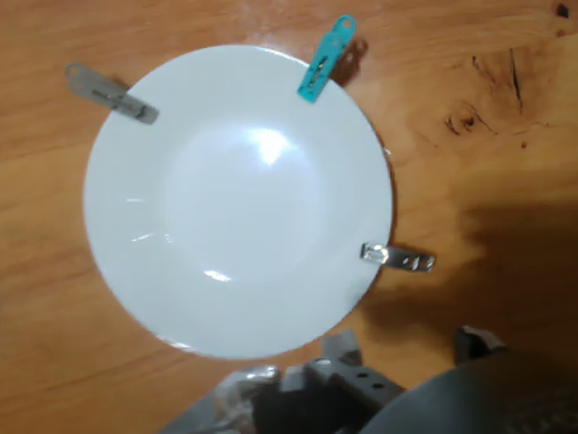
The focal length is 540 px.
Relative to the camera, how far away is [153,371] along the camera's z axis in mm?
416

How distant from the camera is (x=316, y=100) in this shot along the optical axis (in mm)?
352

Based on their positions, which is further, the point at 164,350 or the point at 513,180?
the point at 164,350

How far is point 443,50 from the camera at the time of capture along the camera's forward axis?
0.36m

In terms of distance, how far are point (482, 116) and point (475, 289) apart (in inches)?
4.72

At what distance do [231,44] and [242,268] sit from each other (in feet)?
0.51

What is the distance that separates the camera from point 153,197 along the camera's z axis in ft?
1.27

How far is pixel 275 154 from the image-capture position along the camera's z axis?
1.246ft

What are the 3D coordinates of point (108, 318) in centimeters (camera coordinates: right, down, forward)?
(-13.5, 7.6, 41.6)

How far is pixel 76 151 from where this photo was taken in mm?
405

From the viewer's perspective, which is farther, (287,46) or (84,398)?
(84,398)

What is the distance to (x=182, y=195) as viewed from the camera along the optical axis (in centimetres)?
39.1

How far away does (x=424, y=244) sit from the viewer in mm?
379

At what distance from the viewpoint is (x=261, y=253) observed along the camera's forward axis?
389mm

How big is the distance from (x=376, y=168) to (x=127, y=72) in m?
0.19

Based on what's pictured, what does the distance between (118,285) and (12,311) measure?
0.11m

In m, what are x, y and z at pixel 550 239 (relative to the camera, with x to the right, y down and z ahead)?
(0.179, 0.015, 0.367)

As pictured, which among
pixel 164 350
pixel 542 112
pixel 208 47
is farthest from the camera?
pixel 164 350

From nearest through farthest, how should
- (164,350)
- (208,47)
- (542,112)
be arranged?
1. (542,112)
2. (208,47)
3. (164,350)

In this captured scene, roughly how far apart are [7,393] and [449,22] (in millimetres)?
427

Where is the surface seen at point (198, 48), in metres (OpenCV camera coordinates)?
(-0.063, -0.117, 0.384)

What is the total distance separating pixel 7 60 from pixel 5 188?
9.2cm

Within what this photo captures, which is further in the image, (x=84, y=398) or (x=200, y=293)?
(x=84, y=398)
